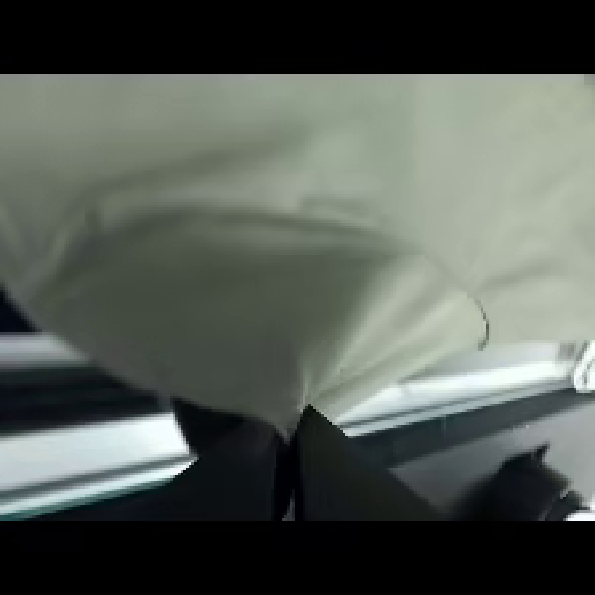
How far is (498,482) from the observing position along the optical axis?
2.132 ft

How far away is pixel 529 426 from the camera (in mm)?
640
